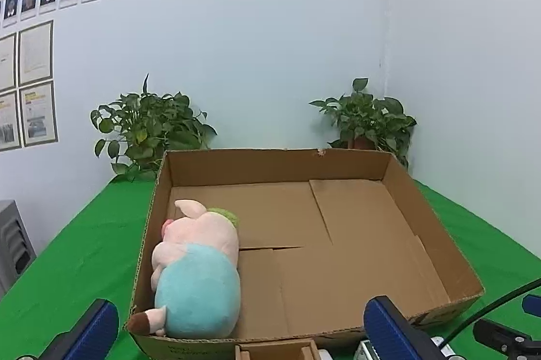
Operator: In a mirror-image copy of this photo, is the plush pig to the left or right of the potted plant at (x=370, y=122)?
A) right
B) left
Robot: A) right
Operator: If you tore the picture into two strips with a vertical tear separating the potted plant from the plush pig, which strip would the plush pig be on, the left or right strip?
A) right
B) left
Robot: B) left
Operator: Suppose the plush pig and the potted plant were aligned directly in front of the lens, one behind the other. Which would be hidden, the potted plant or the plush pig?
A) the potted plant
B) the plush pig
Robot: A) the potted plant
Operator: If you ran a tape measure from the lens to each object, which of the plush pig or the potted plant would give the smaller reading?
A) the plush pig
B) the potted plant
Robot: A) the plush pig
